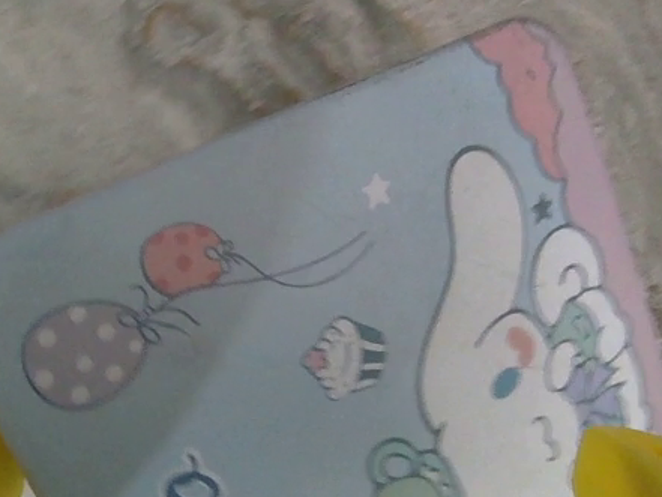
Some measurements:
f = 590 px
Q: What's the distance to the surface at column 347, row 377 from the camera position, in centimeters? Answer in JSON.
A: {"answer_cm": 10.7}
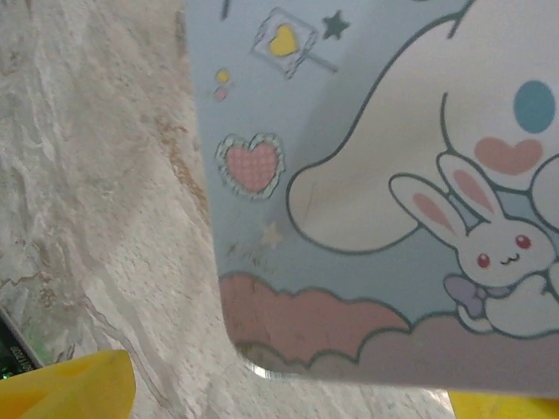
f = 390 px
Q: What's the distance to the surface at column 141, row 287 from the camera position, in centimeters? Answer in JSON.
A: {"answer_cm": 23.5}
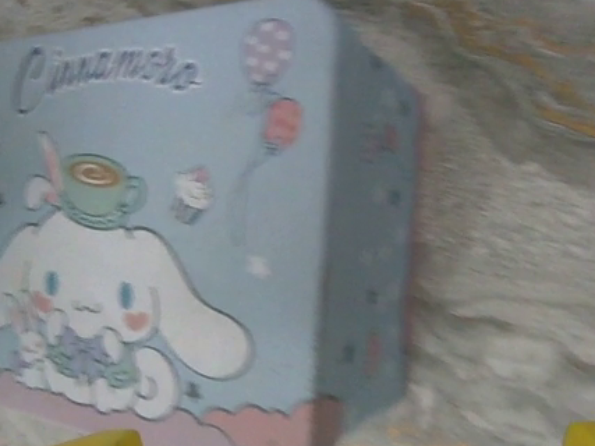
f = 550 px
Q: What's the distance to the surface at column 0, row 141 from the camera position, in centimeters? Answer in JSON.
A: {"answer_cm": 20.2}
